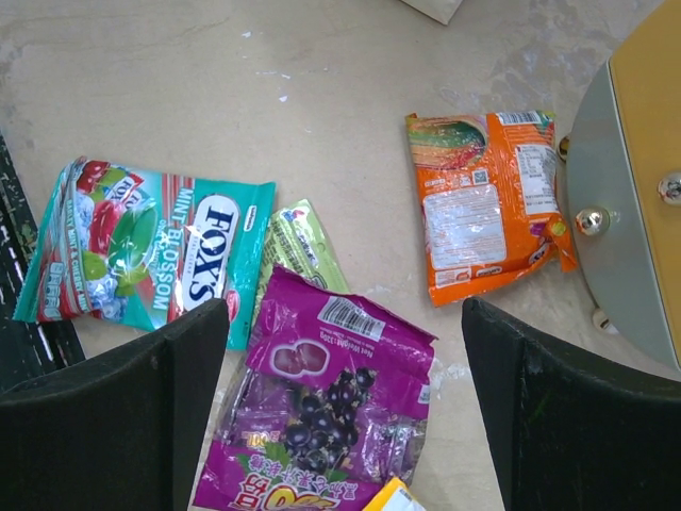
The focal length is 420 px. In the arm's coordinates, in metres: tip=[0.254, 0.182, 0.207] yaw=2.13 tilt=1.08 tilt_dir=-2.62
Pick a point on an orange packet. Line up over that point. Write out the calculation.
Orange packet: at (495, 224)
Where the gripper would land: (333, 321)
Error right in the image ≈ 0.129 m
Error up in the image ≈ 0.078 m
Image right, in the arm's axes = (cos(yaw), sin(yaw)) = (cos(2.13), sin(2.13)) = (-0.531, 0.848)
Image up, in the arm's axes = (-sin(yaw), cos(yaw)) = (-0.848, -0.531)
Move = error right · image right + error up · image up = 0.129 · (-0.531, 0.848) + 0.078 · (-0.848, -0.531) = (-0.135, 0.068) m
New position = tip + move = (0.254, 0.182) + (-0.135, 0.068) = (0.119, 0.250) m
Distance to move = √((-0.135)² + 0.068²) = 0.151 m
Lined up before the move (within 0.02 m)? 0.151 ≥ 0.02, so no
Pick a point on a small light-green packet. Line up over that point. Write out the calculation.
Small light-green packet: at (296, 240)
Where the gripper would land: (333, 321)
Error right in the image ≈ -0.029 m
Error up in the image ≈ 0.067 m
Image right, in the arm's axes = (cos(yaw), sin(yaw)) = (cos(2.13), sin(2.13)) = (-0.531, 0.848)
Image up, in the arm's axes = (-sin(yaw), cos(yaw)) = (-0.848, -0.531)
Move = error right · image right + error up · image up = -0.029 · (-0.531, 0.848) + 0.067 · (-0.848, -0.531) = (-0.041, -0.060) m
New position = tip + move = (0.254, 0.182) + (-0.041, -0.060) = (0.213, 0.122) m
Distance to move = √((-0.041)² + (-0.060)²) = 0.073 m
Lined up before the move (within 0.02 m)? 0.073 ≥ 0.02, so no
